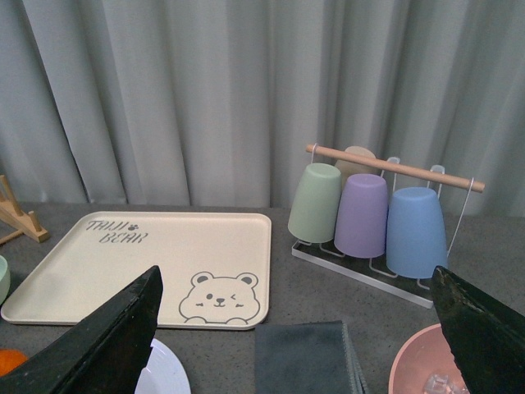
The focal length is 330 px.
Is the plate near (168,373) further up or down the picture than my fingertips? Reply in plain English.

The plate near (168,373) is further down in the picture.

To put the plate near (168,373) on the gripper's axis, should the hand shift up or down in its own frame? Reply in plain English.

You'd move down.

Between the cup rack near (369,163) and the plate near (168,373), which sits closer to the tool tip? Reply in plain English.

The plate sits closer.

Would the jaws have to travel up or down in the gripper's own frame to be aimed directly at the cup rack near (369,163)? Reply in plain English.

The gripper should go down.

